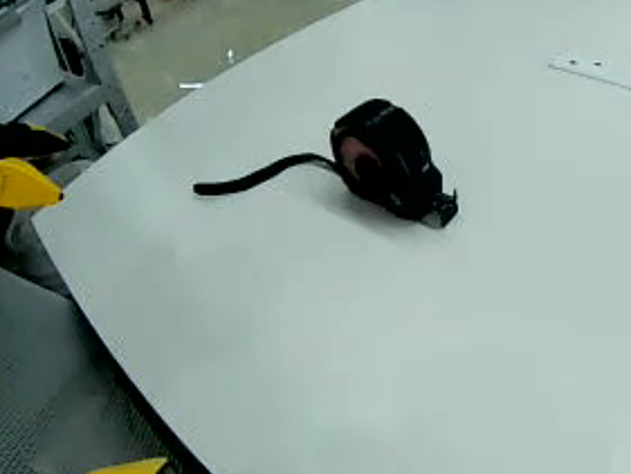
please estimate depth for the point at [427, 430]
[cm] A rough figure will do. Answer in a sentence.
The z-distance from the camera to the point at [427, 430] is 26cm.
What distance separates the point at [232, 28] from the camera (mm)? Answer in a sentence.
The depth of the point at [232, 28] is 3232mm.
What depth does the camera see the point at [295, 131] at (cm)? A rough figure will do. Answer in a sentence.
The depth of the point at [295, 131] is 53cm.
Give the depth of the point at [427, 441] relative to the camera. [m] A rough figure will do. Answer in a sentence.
In camera coordinates, the point at [427, 441] has a depth of 0.25m.
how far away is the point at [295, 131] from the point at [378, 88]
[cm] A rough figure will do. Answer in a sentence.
Measured in 3D, the distance from the point at [378, 88] to the point at [295, 131] is 12cm.
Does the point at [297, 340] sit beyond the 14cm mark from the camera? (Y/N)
Y
